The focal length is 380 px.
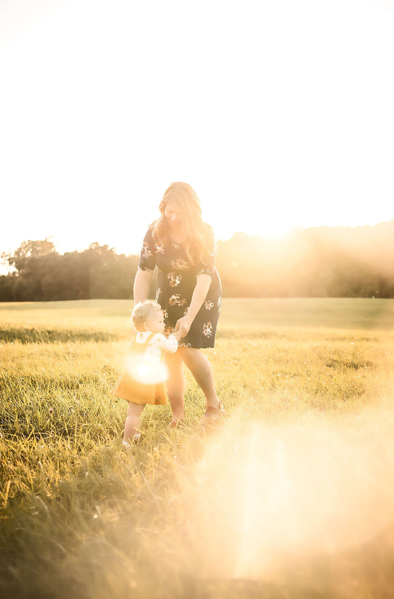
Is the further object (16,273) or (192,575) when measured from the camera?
(16,273)

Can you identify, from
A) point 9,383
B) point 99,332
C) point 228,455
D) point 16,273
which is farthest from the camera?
point 16,273

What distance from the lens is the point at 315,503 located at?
83.6 inches

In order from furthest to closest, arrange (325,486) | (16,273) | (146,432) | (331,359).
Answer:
(16,273) → (331,359) → (146,432) → (325,486)

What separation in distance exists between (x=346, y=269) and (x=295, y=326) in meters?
18.4

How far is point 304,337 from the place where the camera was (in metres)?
10.3

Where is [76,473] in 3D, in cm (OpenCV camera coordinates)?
(-78, 113, 252)

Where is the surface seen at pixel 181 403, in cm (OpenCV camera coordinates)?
(-15, 98, 365)

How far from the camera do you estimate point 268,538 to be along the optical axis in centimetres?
187

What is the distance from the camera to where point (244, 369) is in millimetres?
5729

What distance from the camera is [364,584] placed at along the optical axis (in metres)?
1.58

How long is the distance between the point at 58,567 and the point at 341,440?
216 centimetres

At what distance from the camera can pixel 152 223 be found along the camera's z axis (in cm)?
351

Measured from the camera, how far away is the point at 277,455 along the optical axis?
2713mm

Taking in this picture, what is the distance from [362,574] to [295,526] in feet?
1.22

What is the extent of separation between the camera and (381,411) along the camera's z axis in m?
3.78

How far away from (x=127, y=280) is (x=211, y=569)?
32474 millimetres

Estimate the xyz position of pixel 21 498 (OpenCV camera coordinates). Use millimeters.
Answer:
(-991, 1123, 2186)

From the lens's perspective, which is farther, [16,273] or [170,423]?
[16,273]

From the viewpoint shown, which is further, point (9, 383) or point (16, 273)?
point (16, 273)

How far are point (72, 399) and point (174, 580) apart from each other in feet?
8.81

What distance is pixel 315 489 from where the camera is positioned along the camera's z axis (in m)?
2.25

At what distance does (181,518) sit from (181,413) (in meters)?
1.64
